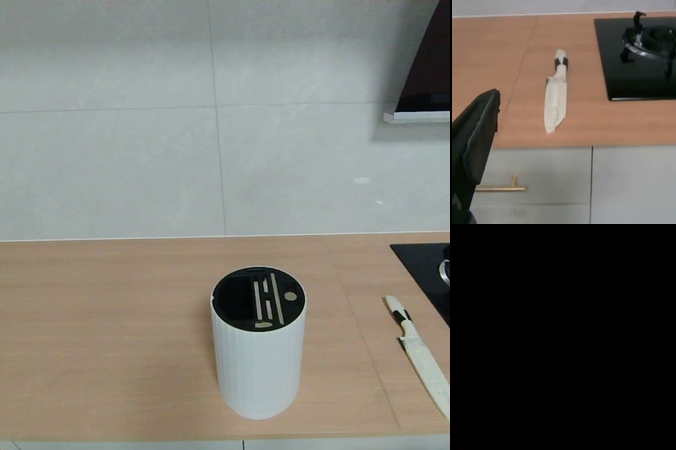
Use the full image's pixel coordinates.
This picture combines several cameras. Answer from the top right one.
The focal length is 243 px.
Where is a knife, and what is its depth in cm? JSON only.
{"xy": [555, 97], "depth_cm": 47.3}
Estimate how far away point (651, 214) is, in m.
0.66
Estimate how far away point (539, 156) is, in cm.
44.2
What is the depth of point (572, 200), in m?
0.57
